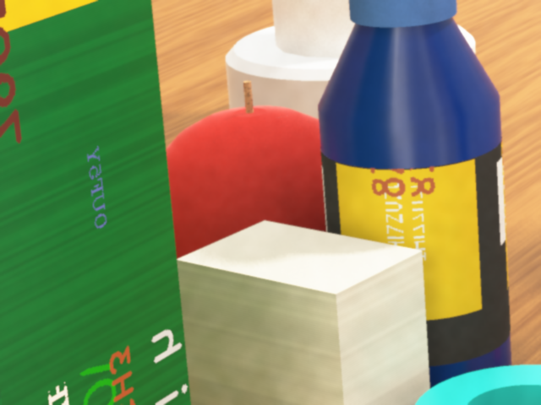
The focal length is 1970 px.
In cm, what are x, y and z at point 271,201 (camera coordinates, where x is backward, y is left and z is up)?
(-60.3, 0.0, 0.0)

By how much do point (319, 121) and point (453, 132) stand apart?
41 mm

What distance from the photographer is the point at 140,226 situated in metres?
0.413

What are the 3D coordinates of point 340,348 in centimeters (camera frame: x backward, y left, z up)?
(-51.0, -1.8, -3.8)

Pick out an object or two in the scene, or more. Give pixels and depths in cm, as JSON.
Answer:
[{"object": "bottle", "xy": [423, 170], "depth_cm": 53.8}]

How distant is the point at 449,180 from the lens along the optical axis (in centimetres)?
54.0

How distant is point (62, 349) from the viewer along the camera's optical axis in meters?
0.396

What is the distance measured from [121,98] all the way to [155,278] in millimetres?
42

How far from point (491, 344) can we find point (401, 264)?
0.052 meters

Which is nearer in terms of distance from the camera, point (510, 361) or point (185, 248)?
point (510, 361)

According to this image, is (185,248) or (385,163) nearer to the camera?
(385,163)

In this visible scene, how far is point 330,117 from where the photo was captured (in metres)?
0.547

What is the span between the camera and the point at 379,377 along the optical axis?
1.723ft

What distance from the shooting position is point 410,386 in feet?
1.761

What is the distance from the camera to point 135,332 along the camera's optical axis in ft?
1.365

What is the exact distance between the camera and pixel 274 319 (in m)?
0.522

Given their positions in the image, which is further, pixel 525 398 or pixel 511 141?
pixel 511 141

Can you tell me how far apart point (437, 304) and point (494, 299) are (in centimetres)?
2.0
